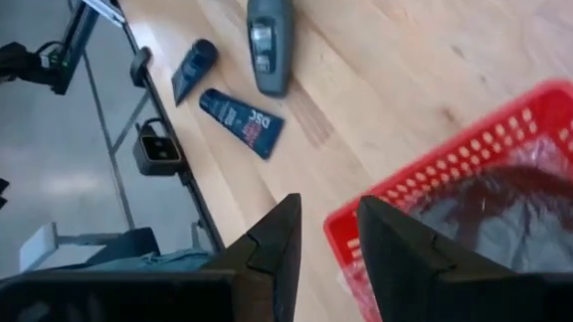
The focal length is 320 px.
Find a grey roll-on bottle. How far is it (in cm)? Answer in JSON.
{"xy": [270, 4], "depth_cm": 29.2}
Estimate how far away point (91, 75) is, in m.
2.707
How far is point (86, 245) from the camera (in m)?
1.268
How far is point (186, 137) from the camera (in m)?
0.419
